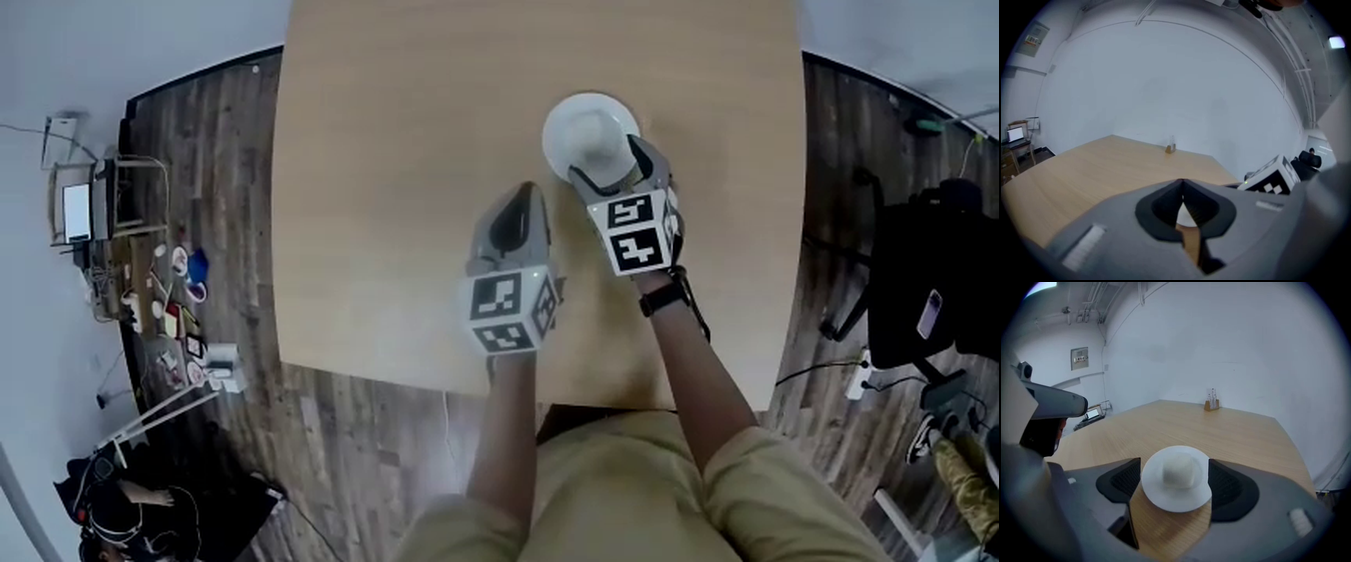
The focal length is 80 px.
Looking through the camera, the spot at pixel column 1103, row 436 is about 0.28 m away.
Along the camera's viewing axis, the spot at pixel column 1218, row 409 is 0.46 m out.
Between the spot at pixel column 1124, row 414 and the spot at pixel column 1131, row 365, the one that lies farther from the camera is the spot at pixel column 1131, row 365.
Going straight from the spot at pixel column 1188, row 391 to the spot at pixel column 1218, row 409 covers 0.26 m.
Out of the spot at pixel column 1226, row 416 and the spot at pixel column 1173, row 380, the one further from the camera is the spot at pixel column 1173, row 380.
From the spot at pixel column 1131, row 365 to the spot at pixel column 1226, row 416 it is 1.17 m.
The spot at pixel column 1188, row 391 sits 0.60 m from the camera.
